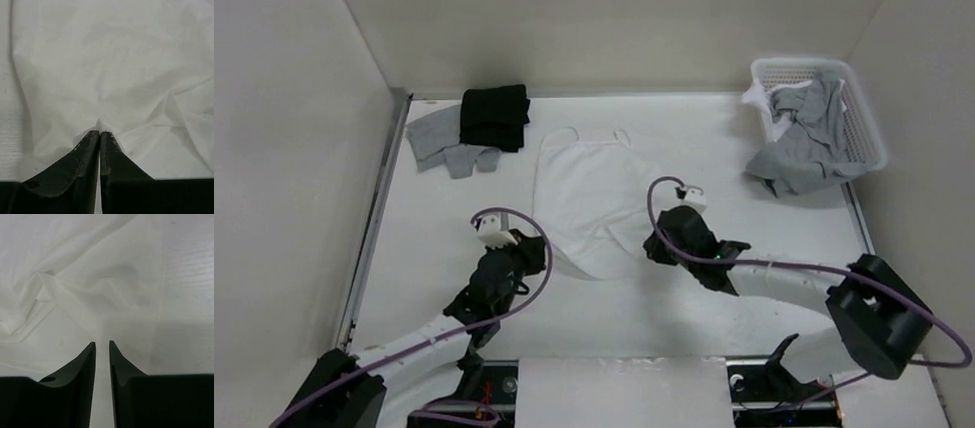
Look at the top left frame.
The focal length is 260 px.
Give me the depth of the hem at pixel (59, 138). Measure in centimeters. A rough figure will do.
approx. 23 centimeters
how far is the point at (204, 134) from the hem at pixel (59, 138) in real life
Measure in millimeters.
approx. 193 millimeters
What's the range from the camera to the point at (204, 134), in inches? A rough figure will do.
approx. 13 inches
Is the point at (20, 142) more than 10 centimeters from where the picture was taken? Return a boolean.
true
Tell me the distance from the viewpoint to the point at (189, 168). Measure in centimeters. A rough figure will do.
approx. 30 centimeters
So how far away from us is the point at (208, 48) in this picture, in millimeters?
approx. 403 millimeters
